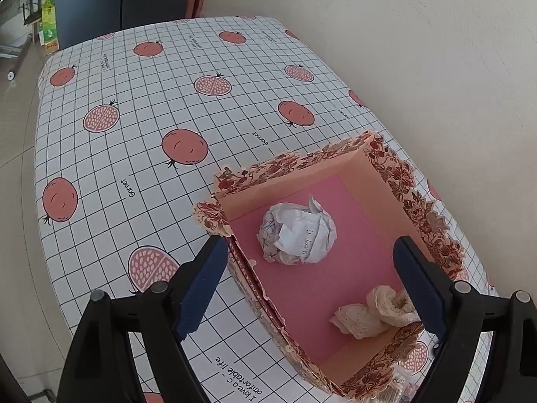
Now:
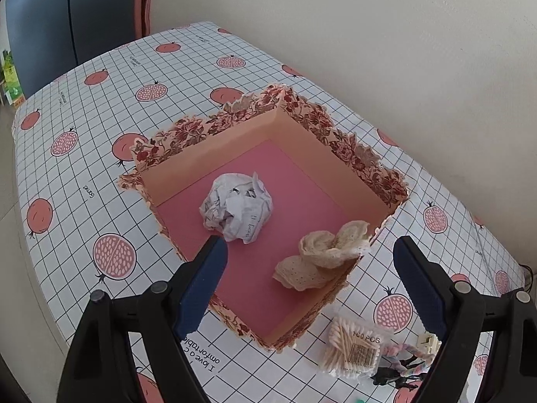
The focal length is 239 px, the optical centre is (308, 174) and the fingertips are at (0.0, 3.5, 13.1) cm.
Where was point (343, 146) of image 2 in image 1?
[417, 207]
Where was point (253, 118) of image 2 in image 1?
[337, 157]
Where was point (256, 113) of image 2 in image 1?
[342, 153]
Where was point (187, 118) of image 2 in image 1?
[290, 154]
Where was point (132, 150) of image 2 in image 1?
[216, 175]
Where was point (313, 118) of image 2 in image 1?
[395, 172]
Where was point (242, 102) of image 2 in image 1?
[339, 143]
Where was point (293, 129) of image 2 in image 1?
[367, 172]
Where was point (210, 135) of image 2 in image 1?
[297, 169]
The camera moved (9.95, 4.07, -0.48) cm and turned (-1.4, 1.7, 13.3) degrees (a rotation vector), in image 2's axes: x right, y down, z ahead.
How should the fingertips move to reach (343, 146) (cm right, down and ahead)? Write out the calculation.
In image 1: (417, 207)
Lens distortion: too large to triangulate
Estimated depth ≈ 31.1 cm
Right of the camera ≈ 4.5 cm
Down from the camera ≈ -3.8 cm
Offset = (right, down, depth) - fingertips = (4.5, -3.8, 31.1) - (0.0, 3.5, 13.1) = (4.5, -7.3, 18.0) cm
Is that point where the fingertips would close? no
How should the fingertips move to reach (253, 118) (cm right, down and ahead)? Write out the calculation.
In image 1: (337, 157)
Lens distortion: small
Without the rotation = (337, 157) rotated by (1.4, -1.7, -13.3) degrees = (325, 146)
Parallax in x = 325 - 253 = 72 px
Pixels from centre = 325 - 308 = 17 px
Depth = (focal length × move right - pixels from centre × move ahead) / parallax = (239 × 9.95 - 17 × (-0.48)) / 72 = (2378.05 - (-8.16)) / 72 = 2386.21 / 72 = 33.1 cm
Right of the camera ≈ -8.1 cm
Down from the camera ≈ -8.1 cm
Offset = (right, down, depth) - fingertips = (-8.1, -8.1, 33.1) - (0.0, 3.5, 13.1) = (-8.1, -11.6, 20.0) cm
Is that point where the fingertips would close? no
